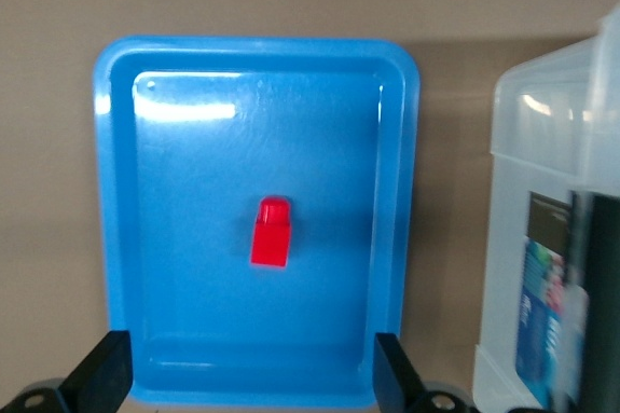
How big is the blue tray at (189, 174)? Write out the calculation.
True span ≈ 33.0 cm
Opposite edges: (252, 406), (257, 38)
Span in pixels = √((257 - 252)² + (406 - 38)²) = 368 px
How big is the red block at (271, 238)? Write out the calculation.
True span ≈ 6.2 cm
Opposite edges: (268, 267), (277, 196)
Span in pixels = √((277 - 268)² + (267 - 196)²) = 72 px
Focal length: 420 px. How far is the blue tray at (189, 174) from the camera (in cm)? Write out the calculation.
Distance = focal length × true span / span in pixels = 420 × 33.0 / 368 = 37.7 cm
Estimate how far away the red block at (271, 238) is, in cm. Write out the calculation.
Distance = focal length × true span / span in pixels = 420 × 6.2 / 72 = 36.2 cm
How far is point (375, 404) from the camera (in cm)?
42.3
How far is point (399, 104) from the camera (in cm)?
34.5
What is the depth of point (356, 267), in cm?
39.5
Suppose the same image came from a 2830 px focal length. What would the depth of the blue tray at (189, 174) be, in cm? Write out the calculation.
Distance = focal length × true span / span in pixels = 2830 × 33.0 / 368 = 253.8 cm
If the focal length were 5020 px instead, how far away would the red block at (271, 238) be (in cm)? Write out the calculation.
Distance = focal length × true span / span in pixels = 5020 × 6.2 / 72 = 432.3 cm
